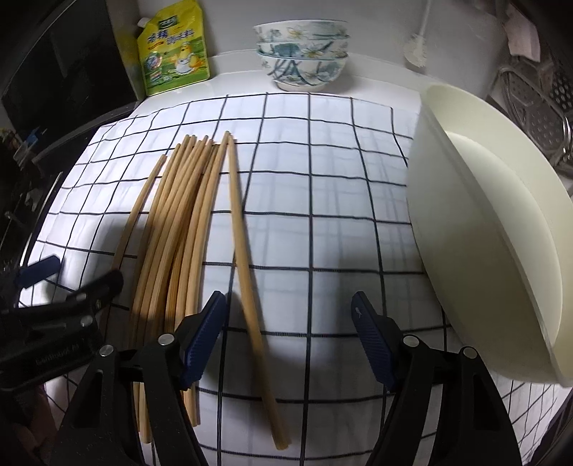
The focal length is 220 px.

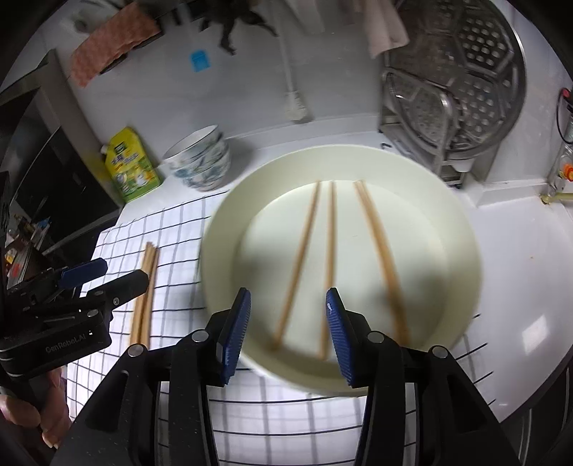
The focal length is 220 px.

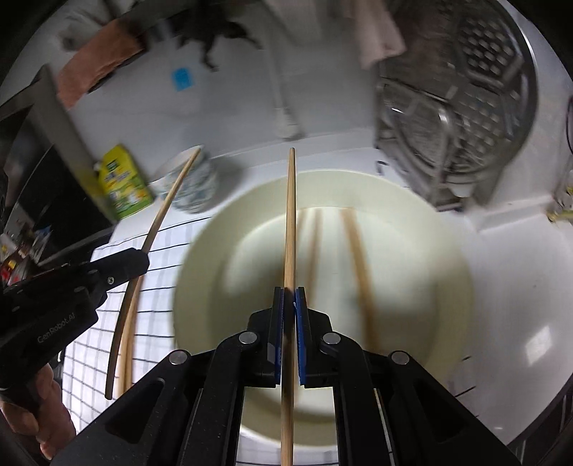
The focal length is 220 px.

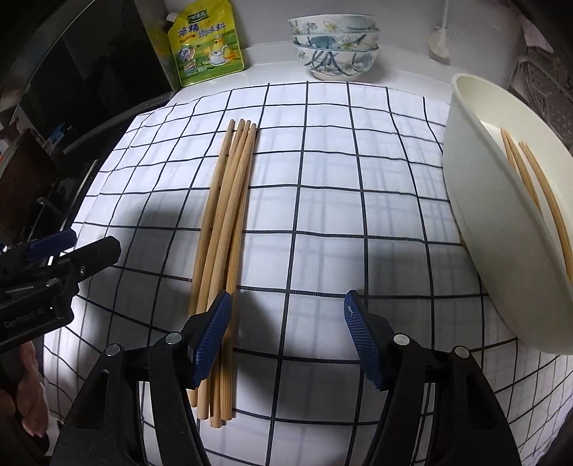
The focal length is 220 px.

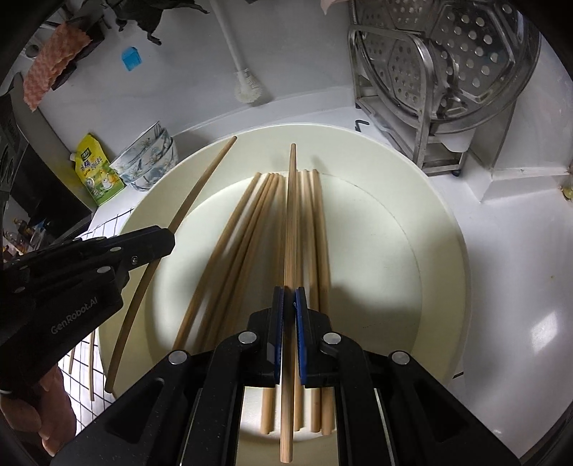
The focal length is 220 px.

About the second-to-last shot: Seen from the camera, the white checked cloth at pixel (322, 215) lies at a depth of 147 millimeters.
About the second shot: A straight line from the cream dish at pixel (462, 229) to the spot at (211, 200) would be 365 millimeters long.
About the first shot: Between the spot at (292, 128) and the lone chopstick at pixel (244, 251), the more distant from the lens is the spot at (292, 128).
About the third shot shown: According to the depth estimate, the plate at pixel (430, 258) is 212 millimeters from the camera.
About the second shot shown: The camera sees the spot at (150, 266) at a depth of 312 millimeters.
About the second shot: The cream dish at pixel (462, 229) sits 183 millimeters from the camera.
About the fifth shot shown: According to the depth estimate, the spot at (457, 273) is 96 millimeters from the camera.
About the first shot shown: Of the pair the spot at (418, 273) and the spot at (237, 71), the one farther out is the spot at (237, 71).
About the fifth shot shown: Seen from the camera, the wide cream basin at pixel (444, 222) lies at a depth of 112 millimeters.
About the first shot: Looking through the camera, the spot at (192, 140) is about 184 millimeters away.
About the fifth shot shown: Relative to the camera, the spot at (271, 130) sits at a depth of 199 millimeters.
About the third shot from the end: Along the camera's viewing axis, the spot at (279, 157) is 436 millimeters out.
